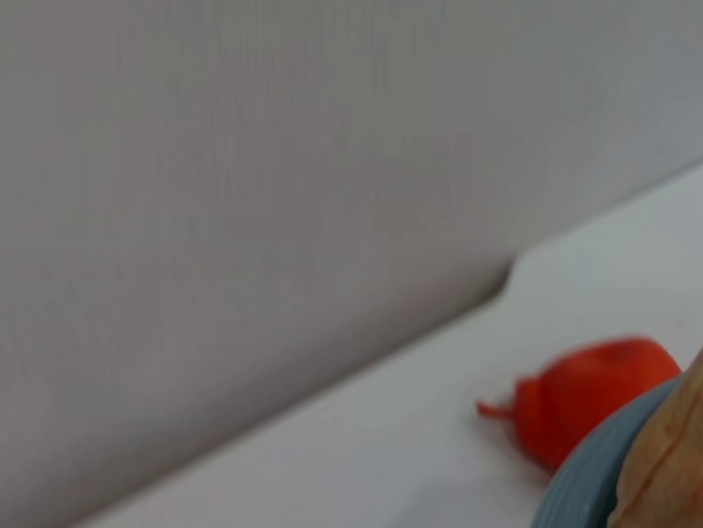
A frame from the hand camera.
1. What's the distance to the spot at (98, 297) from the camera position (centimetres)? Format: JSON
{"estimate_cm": 28.9}
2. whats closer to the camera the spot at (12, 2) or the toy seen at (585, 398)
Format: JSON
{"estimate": "spot at (12, 2)"}
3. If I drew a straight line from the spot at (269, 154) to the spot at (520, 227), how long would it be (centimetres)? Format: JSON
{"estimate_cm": 21.3}
